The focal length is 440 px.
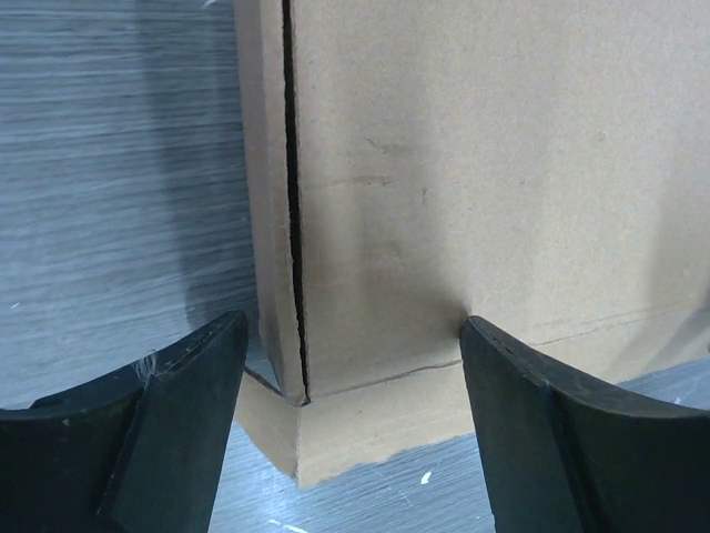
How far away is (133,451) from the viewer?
7.5 centimetres

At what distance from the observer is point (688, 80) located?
15.8 cm

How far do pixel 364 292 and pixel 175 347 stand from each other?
0.179ft

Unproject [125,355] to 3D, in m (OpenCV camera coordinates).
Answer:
(-0.091, 0.035, 0.171)

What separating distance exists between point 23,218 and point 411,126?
0.130 meters

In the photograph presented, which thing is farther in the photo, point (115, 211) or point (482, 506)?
point (482, 506)

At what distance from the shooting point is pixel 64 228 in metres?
0.148

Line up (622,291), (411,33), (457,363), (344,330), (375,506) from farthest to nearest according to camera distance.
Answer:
(375,506) → (622,291) → (457,363) → (344,330) → (411,33)

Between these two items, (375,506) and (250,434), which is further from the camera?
(375,506)

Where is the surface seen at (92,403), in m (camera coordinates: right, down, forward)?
(-0.044, 0.022, 0.071)

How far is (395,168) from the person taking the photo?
0.123m

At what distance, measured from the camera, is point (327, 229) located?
0.121 m

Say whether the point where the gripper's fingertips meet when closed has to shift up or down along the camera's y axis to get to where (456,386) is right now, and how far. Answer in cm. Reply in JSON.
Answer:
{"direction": "down", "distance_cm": 2.9}

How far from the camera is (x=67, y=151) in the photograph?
5.54 inches

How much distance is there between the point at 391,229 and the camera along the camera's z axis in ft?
0.422

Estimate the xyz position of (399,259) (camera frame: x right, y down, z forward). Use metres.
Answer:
(0.013, -0.003, 0.133)

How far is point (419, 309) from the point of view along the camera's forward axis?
143 mm

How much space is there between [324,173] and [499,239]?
6.7cm

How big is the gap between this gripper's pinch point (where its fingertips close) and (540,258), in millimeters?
73

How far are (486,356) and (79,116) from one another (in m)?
0.146

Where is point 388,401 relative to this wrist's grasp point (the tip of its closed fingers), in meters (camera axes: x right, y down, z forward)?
(0.014, 0.031, 0.007)

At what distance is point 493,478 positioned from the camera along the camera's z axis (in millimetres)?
114

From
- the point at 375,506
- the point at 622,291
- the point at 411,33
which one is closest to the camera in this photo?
the point at 411,33

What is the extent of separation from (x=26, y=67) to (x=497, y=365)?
16.1 centimetres

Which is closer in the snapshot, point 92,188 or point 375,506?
point 92,188

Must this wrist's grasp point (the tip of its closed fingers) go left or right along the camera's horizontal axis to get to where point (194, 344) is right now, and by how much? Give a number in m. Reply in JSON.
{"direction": "left", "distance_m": 0.039}

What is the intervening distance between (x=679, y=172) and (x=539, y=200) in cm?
7.3
